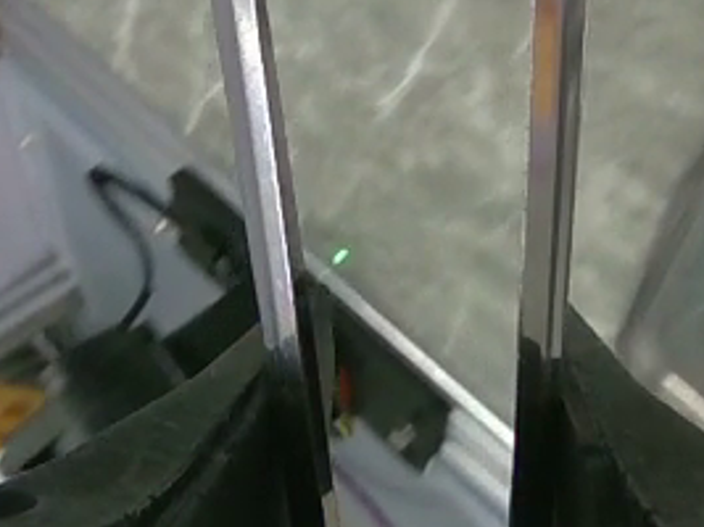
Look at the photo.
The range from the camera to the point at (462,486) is 53 centimetres.
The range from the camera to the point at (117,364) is 48 centimetres.
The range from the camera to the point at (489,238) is 40 centimetres.
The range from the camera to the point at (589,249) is 35 centimetres.
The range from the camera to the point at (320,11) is 40 centimetres.
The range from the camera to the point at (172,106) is 55 centimetres.
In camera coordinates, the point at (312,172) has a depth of 47 centimetres.
